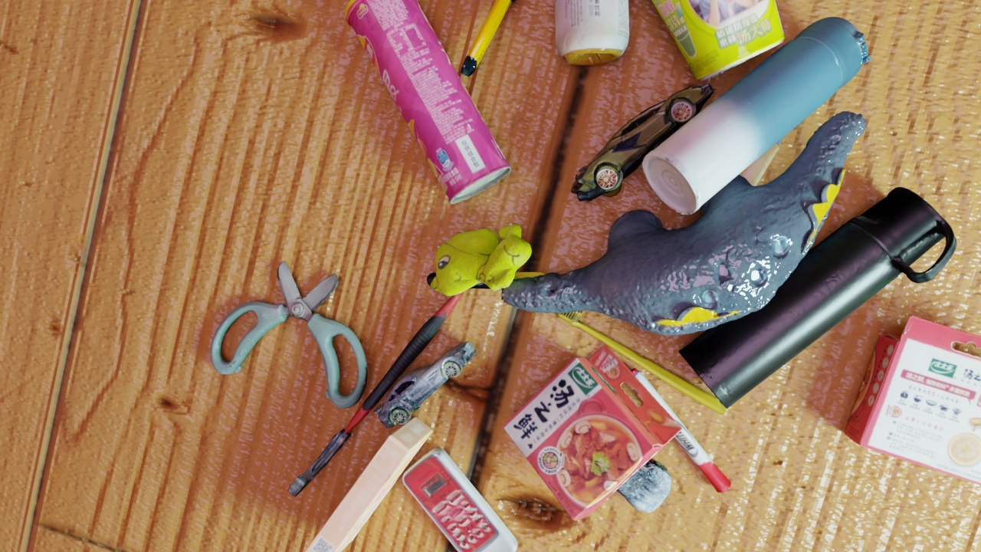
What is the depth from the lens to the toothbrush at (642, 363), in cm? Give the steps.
Opposite edges: (566, 313), (726, 410)
Actual span across the line of sight ≈ 18.3 cm
Span in pixels = √((726 − 566)² + (410 − 313)²) = 187 px
Focal length ≈ 700 px
Distance from the camera = focal length × actual span ÷ span in pixels = 700 × 18.3 ÷ 187 = 68.5 cm
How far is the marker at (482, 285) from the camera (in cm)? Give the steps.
Opposite edges: (426, 276), (542, 275)
Actual span across the line of sight ≈ 11.7 cm
Span in pixels = √((542 − 426)² + (276 − 275)²) = 116 px
Distance from the camera = focal length × actual span ÷ span in pixels = 700 × 11.7 ÷ 116 = 70.6 cm
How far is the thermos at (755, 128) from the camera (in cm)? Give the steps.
Opposite edges: (657, 196), (861, 33)
Actual span across the line of sight ≈ 22.7 cm
Span in pixels = √((861 − 657)² + (196 − 33)²) = 261 px
Distance from the camera = focal length × actual span ÷ span in pixels = 700 × 22.7 ÷ 261 = 60.9 cm
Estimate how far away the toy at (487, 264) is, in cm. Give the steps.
Opposite edges: (431, 274), (529, 258)
Actual span across the line of sight ≈ 9.7 cm
Span in pixels = √((529 − 431)² + (274 − 258)²) = 99 px
Distance from the camera = focal length × actual span ÷ span in pixels = 700 × 9.7 ÷ 99 = 68.6 cm
